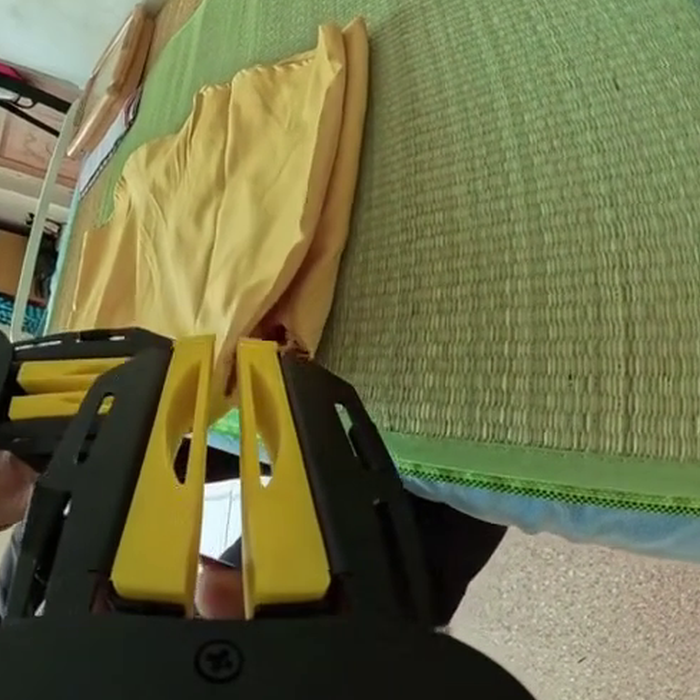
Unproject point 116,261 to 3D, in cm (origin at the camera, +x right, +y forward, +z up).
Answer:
(-36.6, 55.7, 14.8)

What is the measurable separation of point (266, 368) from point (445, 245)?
0.183m

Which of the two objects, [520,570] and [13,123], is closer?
[520,570]

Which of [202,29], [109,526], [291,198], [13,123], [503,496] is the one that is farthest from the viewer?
[13,123]

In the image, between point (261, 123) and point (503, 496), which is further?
point (261, 123)

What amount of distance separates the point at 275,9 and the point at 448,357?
1.758ft

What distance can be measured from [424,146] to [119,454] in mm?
285

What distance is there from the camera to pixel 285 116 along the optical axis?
36.6cm

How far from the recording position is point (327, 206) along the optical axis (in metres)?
0.277

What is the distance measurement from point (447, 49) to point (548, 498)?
1.037ft

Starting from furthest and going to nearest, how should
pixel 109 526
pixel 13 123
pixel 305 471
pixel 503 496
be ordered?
1. pixel 13 123
2. pixel 503 496
3. pixel 305 471
4. pixel 109 526

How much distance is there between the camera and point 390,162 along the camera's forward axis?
0.953ft

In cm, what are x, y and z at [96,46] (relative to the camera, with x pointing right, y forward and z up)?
(-74.0, 90.8, 102.5)

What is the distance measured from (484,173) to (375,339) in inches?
5.08

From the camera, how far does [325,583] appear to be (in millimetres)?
62

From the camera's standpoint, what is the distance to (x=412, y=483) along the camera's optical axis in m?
0.235

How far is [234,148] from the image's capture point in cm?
40.7

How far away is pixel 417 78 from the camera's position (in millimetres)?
288

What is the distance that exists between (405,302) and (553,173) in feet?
0.399

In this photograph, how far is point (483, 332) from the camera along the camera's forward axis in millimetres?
227

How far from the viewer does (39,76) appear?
964 mm

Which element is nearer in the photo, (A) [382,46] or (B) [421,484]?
(B) [421,484]

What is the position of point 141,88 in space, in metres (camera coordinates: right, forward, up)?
(-0.466, 0.770, 0.659)
